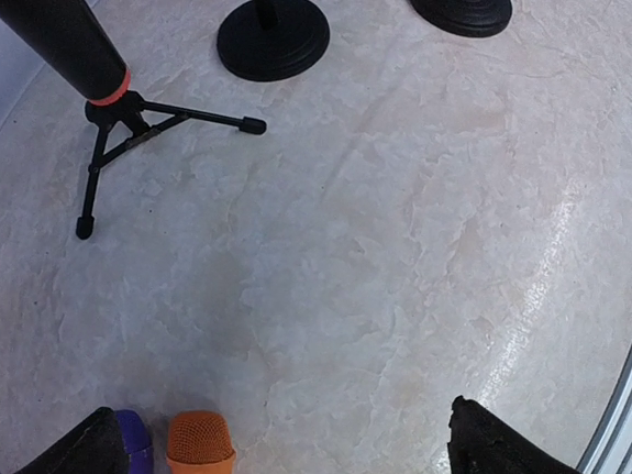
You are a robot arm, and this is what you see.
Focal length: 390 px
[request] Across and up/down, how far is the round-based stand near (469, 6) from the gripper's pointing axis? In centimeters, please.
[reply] Right by 18.6 cm, up by 15.9 cm.
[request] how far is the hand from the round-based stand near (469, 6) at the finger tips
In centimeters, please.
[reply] ~39.6 cm.
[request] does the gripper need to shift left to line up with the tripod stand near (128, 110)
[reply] Yes.
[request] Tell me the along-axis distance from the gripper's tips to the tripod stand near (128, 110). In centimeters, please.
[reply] ~23.0 cm.
